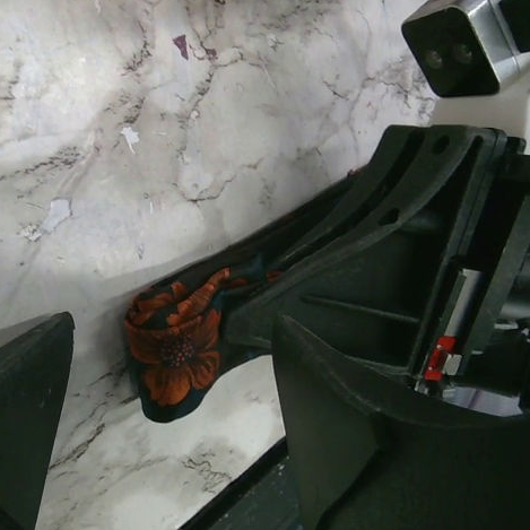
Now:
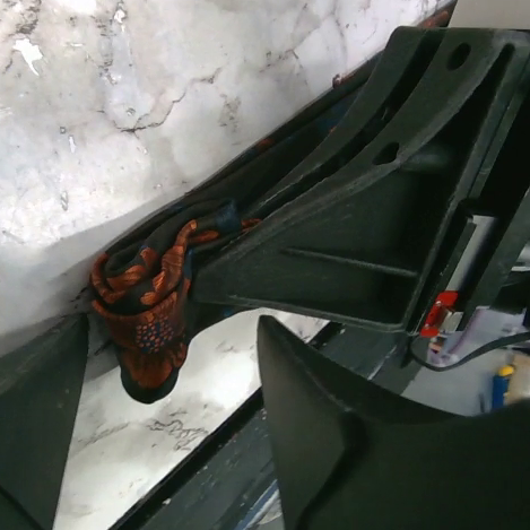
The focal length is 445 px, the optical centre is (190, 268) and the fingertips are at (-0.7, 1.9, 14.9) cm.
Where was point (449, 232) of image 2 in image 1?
[443, 283]
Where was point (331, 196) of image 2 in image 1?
[345, 250]
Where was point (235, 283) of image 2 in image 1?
[261, 325]
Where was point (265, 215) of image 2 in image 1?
[286, 268]
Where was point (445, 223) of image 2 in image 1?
[440, 275]
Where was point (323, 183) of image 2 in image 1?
[336, 241]
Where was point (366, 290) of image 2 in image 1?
[374, 337]
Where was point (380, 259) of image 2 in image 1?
[386, 307]
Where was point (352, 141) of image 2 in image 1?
[357, 211]
